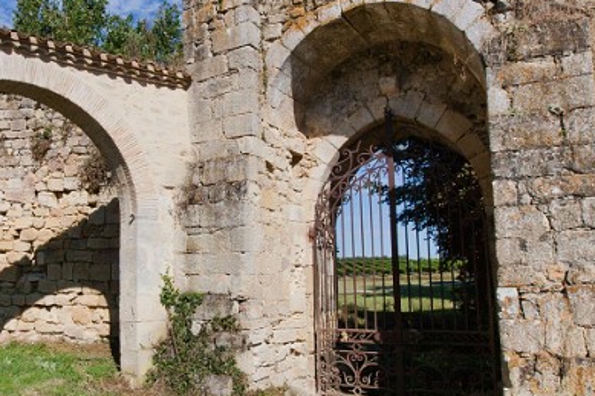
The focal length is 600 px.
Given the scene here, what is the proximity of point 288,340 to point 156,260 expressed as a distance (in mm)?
1857

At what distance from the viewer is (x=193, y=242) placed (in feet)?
23.0

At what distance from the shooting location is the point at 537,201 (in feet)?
19.3

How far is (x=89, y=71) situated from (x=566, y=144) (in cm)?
497

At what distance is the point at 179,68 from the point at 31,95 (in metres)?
1.94

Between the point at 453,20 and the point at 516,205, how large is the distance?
2.00m

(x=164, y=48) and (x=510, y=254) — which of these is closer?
(x=510, y=254)

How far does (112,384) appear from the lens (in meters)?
6.71

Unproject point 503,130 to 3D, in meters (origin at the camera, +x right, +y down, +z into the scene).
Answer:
(1.91, -0.63, 6.08)

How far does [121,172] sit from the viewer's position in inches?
272

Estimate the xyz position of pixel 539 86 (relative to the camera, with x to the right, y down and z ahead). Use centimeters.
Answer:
(221, -104, 606)

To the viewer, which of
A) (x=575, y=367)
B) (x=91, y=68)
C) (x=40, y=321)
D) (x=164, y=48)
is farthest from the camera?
(x=164, y=48)

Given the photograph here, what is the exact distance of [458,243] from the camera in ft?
24.6

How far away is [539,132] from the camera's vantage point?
19.6 ft

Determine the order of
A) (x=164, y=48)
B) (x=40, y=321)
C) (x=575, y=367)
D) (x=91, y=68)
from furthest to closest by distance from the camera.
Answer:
(x=164, y=48)
(x=40, y=321)
(x=91, y=68)
(x=575, y=367)

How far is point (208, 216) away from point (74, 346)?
3.63 metres

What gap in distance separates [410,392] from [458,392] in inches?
22.6

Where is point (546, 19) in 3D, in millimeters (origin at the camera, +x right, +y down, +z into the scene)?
(2312, -1691, 6189)

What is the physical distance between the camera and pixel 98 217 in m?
9.17

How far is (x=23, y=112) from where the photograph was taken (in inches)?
383

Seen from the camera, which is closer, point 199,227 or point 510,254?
point 510,254

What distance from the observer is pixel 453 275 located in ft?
24.3

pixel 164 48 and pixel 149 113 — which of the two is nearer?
pixel 149 113
